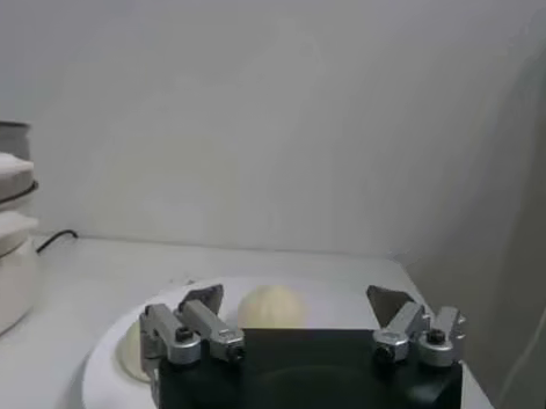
(1) Looking at this photo, what's the depth of the spot at x=24, y=175 in inches? Number only.
Solution: 15.8
(2) Looking at this photo, what's the depth of the spot at x=1, y=343 in inches? Number only.
Solution: 16.1
(3) Looking at this photo, what's the depth of the spot at x=519, y=249 in inches? Number only.
Solution: 25.4
(4) Looking at this photo, what's the depth of the spot at x=31, y=75 in inches? Number only.
Solution: 26.8
(5) Looking at this photo, what's the depth of the spot at x=486, y=153 in inches? Number only.
Solution: 24.3
(6) Looking at this photo, what's the depth of the spot at x=137, y=104 in inches? Number only.
Solution: 26.0
